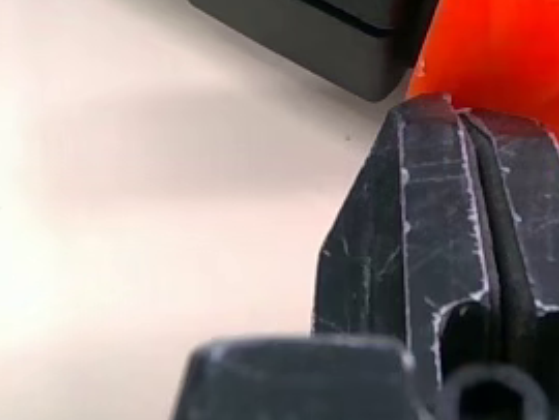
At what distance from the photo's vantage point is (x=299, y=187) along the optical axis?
0.446ft

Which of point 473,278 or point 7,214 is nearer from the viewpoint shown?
point 473,278

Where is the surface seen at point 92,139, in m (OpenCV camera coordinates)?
(-0.030, -0.012, 0.140)

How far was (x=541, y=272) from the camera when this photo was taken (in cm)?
6.3

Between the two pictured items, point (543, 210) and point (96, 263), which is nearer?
point (543, 210)

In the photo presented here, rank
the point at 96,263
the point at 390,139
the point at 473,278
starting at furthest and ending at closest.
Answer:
1. the point at 96,263
2. the point at 390,139
3. the point at 473,278

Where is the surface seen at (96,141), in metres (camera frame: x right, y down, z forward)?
(-0.030, -0.012, 0.140)

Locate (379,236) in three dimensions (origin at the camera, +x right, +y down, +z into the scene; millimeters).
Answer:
(9, 2, 70)

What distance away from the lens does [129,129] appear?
141 millimetres

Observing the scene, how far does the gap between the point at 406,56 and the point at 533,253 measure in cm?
5.8

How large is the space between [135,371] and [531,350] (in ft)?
0.246

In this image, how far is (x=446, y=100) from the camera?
0.319ft

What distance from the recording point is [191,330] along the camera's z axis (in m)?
0.127

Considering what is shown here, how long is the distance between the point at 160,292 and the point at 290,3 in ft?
0.157

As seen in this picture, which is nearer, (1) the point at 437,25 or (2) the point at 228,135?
(1) the point at 437,25

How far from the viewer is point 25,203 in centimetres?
13.6

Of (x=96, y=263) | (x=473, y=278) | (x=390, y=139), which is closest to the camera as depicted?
(x=473, y=278)

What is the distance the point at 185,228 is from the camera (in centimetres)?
13.3

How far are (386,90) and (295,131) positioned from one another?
21 millimetres

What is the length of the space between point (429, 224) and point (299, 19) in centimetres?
5.9

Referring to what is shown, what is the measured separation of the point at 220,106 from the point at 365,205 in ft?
0.234

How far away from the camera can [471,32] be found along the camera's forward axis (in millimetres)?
93

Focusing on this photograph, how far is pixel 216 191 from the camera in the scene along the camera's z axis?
0.136m
